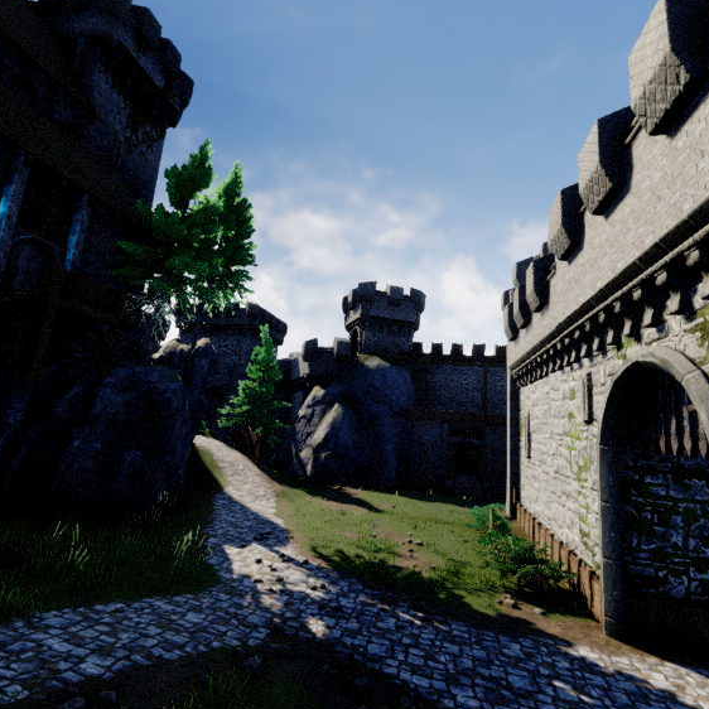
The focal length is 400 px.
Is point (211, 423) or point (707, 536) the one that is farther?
point (211, 423)

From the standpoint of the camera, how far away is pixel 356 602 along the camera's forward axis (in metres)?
10.9

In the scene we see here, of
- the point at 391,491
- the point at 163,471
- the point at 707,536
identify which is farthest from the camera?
the point at 391,491

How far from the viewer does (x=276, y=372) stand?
111ft

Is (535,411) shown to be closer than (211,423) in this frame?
Yes

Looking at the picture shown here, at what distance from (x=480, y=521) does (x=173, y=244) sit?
20456 millimetres

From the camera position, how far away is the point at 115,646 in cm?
678

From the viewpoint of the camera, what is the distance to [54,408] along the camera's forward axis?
1517cm

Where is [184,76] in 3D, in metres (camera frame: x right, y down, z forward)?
(-12.41, -20.31, 28.07)

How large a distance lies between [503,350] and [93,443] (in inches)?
1372

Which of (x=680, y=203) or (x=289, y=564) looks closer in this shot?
(x=680, y=203)

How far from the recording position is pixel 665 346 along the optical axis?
8462 mm

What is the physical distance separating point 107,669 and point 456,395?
35465mm

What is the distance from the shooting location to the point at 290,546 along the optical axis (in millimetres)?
14780

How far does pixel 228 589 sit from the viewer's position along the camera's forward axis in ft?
35.4

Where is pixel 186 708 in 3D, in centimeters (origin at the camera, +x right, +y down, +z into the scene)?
(-222, 463, 537)

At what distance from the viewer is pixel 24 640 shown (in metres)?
6.42

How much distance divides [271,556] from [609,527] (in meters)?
9.92

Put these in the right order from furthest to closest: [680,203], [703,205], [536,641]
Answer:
[536,641] > [680,203] > [703,205]

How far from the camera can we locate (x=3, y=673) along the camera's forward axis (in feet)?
17.8

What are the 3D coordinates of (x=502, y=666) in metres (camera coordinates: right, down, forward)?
(3.00, 6.37, 8.68)

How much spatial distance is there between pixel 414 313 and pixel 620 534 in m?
29.7

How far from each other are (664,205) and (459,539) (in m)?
15.0
